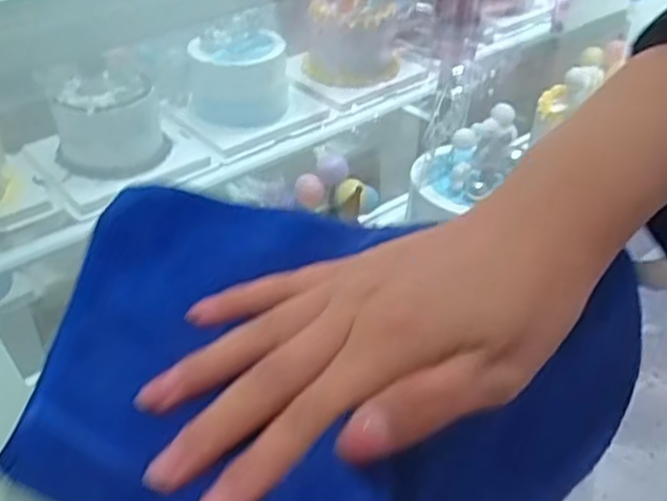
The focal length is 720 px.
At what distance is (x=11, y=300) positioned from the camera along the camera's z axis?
1225mm

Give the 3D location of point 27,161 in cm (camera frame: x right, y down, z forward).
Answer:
(-47.0, -13.7, 109.1)

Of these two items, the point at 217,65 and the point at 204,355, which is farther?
the point at 217,65

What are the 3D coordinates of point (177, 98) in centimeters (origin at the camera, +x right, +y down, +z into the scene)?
(-26.8, -26.0, 123.1)

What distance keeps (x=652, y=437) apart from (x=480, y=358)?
5.098 ft

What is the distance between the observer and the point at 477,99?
108.1 cm

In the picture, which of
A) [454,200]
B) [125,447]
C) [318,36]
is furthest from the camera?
[318,36]

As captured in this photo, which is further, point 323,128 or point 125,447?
point 323,128

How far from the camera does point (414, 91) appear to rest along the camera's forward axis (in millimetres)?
1265

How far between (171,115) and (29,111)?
0.236m

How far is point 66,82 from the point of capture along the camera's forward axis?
1.035 meters

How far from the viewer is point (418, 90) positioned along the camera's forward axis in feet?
4.151

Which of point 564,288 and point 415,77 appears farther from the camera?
point 415,77

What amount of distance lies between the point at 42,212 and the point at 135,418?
2.776ft

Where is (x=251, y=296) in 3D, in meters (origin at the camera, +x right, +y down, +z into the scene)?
(-0.030, 0.017, 0.267)

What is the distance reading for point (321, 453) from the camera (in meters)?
0.214

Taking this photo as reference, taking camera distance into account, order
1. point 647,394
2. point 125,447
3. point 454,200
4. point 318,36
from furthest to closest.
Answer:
1. point 647,394
2. point 318,36
3. point 454,200
4. point 125,447

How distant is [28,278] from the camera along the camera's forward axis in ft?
4.110

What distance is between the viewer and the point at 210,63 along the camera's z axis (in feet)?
3.720

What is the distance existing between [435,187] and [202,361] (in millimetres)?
627

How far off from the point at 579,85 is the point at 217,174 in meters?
0.517

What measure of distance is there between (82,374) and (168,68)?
994 millimetres

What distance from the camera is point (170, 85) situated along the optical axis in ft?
3.950
